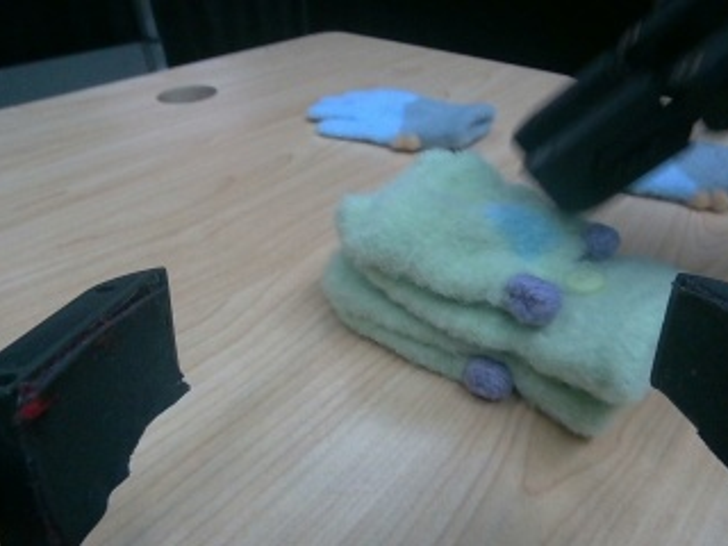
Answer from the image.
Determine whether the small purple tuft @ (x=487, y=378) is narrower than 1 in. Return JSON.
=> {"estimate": true}
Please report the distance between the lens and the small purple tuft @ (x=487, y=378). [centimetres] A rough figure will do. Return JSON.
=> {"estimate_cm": 15}
